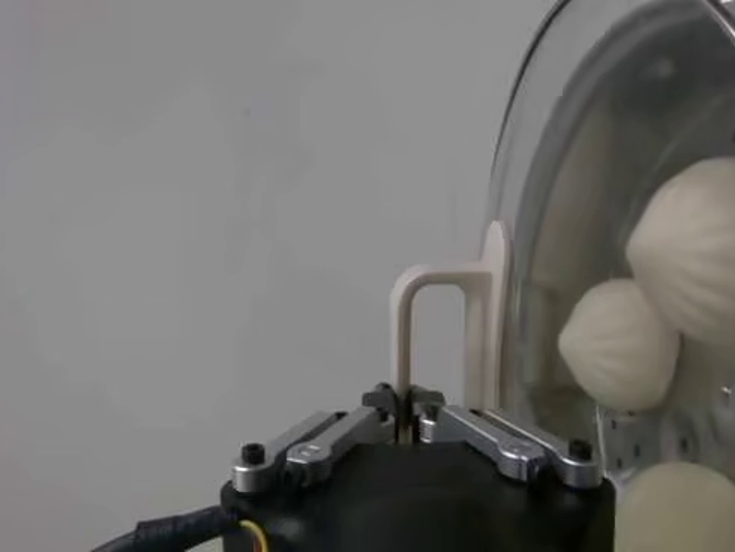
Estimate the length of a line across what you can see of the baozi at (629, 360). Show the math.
Real size ≈ 6.9 cm
Edge pixels: (579, 300), (662, 399)
Size in the image = √((662 - 579)² + (399 - 300)²) = 129 px
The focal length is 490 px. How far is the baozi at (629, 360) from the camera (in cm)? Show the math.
Distance from the camera = focal length × real size / size in the image = 490 × 6.9 / 129 = 26.2 cm
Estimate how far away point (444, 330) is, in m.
0.535
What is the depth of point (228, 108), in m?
0.496
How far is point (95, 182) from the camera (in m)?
0.513
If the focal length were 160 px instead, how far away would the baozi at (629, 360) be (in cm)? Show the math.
Distance from the camera = focal length × real size / size in the image = 160 × 6.9 / 129 = 8.6 cm
